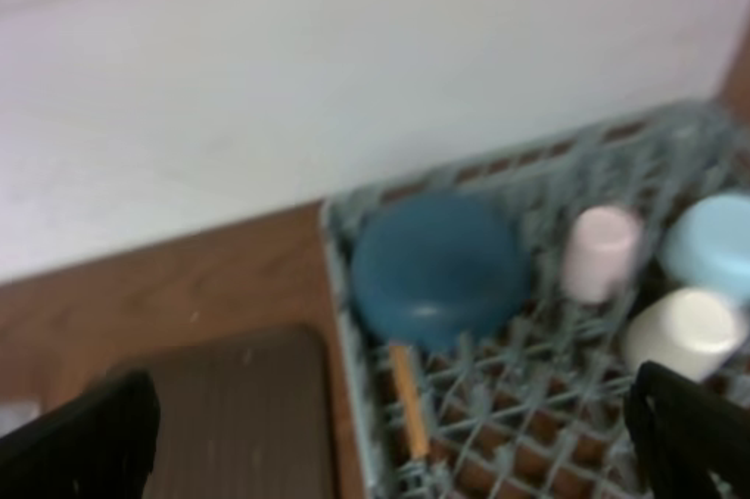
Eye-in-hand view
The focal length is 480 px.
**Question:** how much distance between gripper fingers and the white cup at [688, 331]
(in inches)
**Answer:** 14.7

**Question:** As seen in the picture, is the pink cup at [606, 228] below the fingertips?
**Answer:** no

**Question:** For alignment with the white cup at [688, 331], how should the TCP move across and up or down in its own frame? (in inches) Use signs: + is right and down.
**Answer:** (9.4, 6.2)

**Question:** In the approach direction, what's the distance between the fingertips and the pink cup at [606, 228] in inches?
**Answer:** 14.1

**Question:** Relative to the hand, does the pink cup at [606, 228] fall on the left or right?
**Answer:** right

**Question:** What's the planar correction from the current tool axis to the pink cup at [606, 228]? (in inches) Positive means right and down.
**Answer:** (8.5, 4.8)

